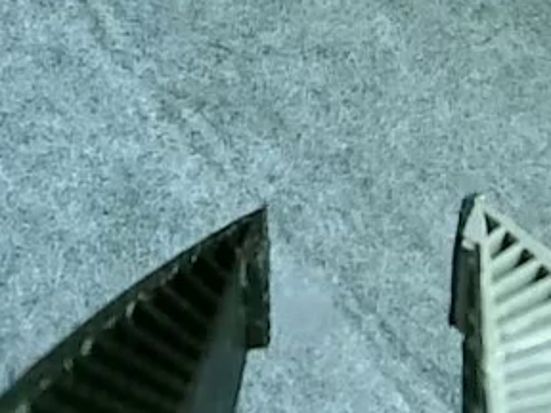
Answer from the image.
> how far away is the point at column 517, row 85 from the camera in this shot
approx. 20.6 centimetres
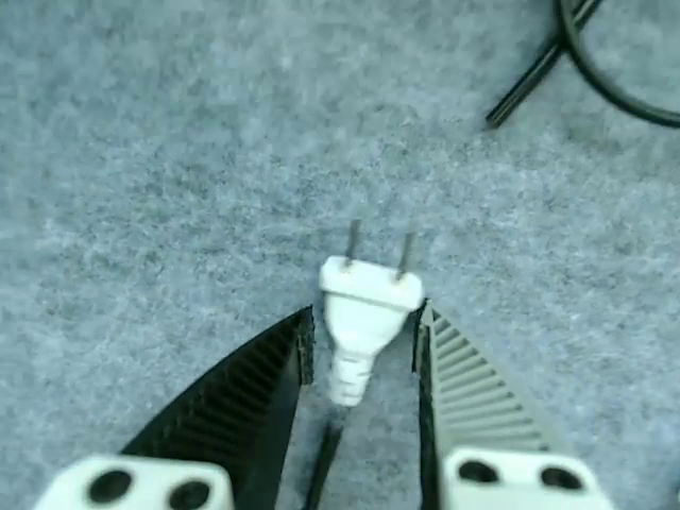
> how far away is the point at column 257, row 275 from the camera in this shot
approx. 12.4 centimetres
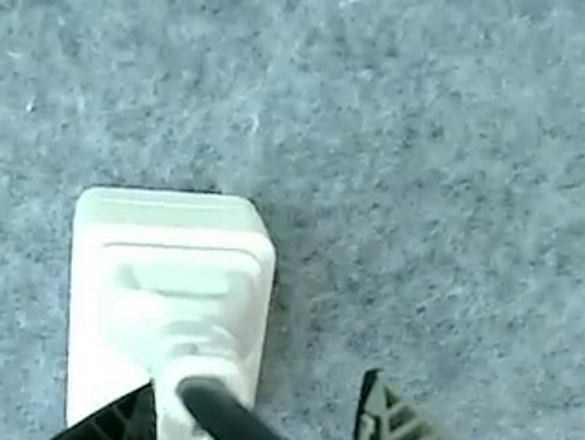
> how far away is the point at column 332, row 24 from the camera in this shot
approx. 13.1 centimetres
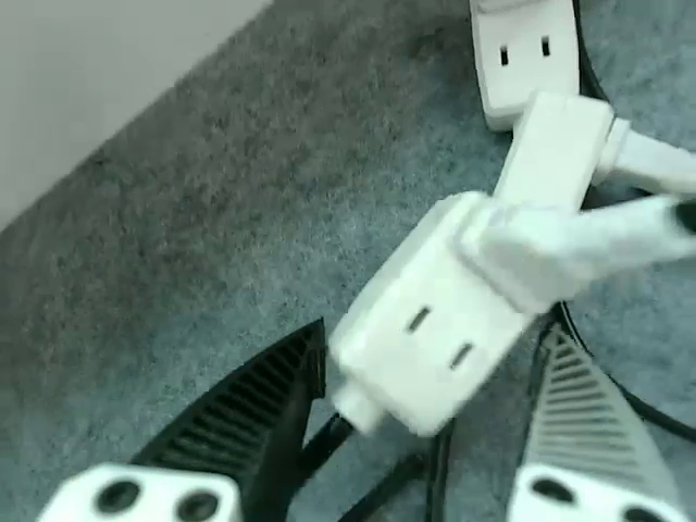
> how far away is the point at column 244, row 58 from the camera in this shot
approx. 21.1 centimetres
